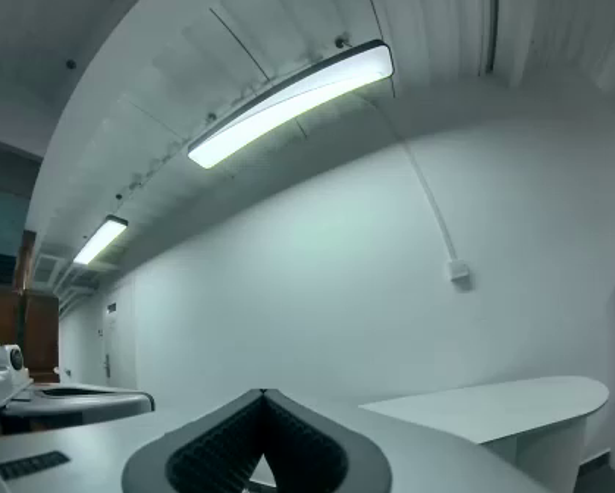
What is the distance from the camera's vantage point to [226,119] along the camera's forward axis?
1120 millimetres

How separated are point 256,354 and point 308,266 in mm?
699

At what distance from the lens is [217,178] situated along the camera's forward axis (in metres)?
1.969

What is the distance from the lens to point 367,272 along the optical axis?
128.1cm

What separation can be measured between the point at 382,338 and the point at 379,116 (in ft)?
4.970

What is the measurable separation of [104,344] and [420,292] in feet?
12.554

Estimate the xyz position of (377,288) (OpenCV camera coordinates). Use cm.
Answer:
(39.9, 22.7, 123.2)

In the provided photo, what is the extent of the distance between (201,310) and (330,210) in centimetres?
128.9

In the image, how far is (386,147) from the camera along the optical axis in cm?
147.6

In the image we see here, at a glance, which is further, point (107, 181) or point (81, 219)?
point (81, 219)

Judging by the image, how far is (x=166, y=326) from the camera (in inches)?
69.48

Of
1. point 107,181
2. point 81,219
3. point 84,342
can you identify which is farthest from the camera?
point 84,342

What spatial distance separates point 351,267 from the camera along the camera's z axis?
1.322 meters

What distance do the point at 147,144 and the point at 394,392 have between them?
91.91 inches

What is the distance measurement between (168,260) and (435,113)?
8.650 feet

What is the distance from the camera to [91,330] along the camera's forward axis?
8.137 ft

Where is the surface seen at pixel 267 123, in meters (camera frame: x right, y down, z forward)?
(-0.199, -0.691, 1.178)

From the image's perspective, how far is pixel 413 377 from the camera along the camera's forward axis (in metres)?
1.008

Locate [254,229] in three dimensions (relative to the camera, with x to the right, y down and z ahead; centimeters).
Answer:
(-40.2, -13.5, 168.1)

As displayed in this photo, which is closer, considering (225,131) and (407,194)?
(225,131)

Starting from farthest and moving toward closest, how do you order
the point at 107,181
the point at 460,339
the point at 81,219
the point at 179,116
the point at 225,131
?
the point at 81,219
the point at 107,181
the point at 179,116
the point at 225,131
the point at 460,339

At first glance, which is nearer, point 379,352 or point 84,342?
point 379,352

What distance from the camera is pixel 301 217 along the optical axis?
155.5cm
